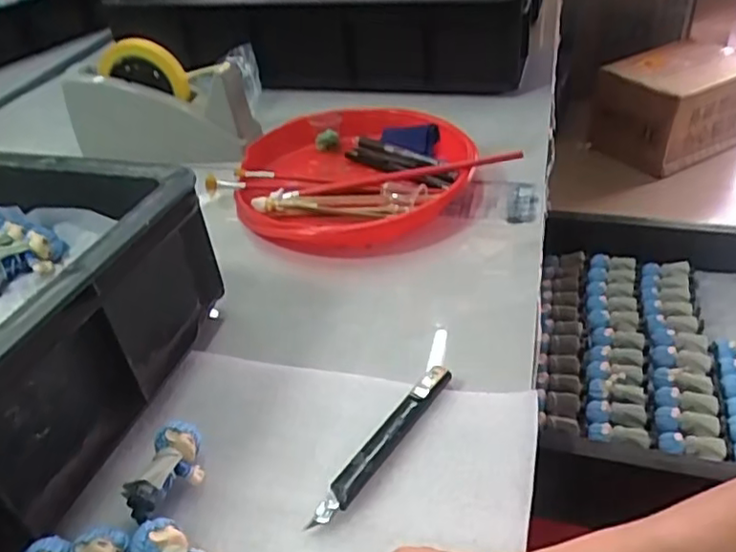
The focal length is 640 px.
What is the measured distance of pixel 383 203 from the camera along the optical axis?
611 millimetres

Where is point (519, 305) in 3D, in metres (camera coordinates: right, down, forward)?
(0.121, 0.023, 0.508)

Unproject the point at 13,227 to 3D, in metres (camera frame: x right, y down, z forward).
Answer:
(-0.272, -0.037, 0.490)

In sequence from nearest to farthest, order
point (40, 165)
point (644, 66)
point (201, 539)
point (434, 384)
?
point (201, 539), point (434, 384), point (40, 165), point (644, 66)

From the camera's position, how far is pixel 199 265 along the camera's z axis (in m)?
0.489

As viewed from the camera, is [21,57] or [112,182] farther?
[21,57]

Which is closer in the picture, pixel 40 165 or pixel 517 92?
pixel 40 165

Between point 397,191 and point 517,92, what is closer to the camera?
point 397,191

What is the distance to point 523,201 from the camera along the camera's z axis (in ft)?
2.065

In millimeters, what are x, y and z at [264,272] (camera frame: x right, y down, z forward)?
(-92, -3, 565)

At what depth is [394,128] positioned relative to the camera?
750 mm

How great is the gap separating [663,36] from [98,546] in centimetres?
278.6

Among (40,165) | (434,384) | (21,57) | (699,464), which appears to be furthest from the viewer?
(21,57)

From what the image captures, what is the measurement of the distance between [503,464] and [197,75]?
2.029 ft

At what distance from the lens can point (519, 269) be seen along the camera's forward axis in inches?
21.43

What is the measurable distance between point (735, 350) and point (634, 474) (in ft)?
0.791

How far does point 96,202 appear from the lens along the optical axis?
0.464m

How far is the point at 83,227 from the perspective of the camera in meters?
0.494

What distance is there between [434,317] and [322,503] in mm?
180

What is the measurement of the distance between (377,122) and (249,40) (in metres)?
0.228

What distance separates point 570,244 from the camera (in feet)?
2.869

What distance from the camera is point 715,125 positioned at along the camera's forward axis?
2310mm

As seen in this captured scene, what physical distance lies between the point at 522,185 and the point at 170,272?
365 mm
